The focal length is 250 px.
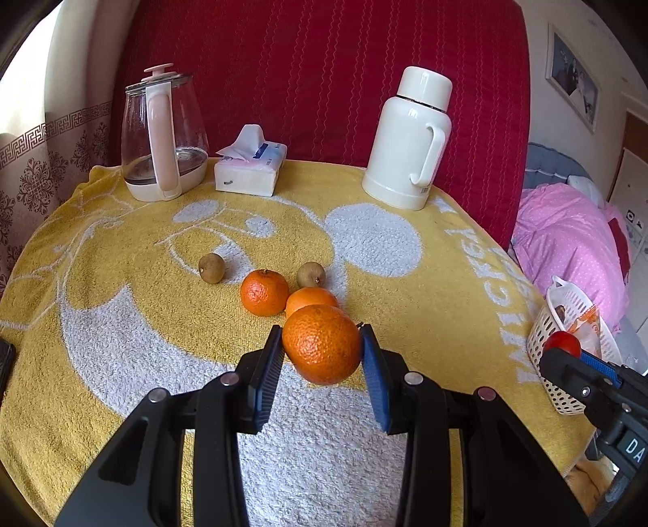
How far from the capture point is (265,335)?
18.6cm

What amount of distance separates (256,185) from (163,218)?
14.0 centimetres

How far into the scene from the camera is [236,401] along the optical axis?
71 millimetres

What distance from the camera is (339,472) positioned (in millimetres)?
116

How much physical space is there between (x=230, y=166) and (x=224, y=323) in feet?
0.77

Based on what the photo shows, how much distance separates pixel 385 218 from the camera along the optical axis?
350mm

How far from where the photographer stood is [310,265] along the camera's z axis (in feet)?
0.72

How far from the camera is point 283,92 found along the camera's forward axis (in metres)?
0.61

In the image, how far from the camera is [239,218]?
0.29 m

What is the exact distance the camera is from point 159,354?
15.3cm

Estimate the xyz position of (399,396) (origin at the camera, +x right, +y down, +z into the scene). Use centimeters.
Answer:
(2.6, 4.3, 7.2)

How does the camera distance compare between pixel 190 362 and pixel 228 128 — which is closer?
pixel 190 362

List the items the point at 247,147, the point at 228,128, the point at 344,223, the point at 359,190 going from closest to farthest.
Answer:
the point at 344,223 < the point at 247,147 < the point at 359,190 < the point at 228,128

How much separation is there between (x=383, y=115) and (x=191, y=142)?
1.005ft

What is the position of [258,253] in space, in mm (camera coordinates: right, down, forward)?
(-65, -14, 251)

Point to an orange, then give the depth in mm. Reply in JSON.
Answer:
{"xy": [321, 348], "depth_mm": 96}

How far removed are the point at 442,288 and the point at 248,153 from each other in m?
0.33
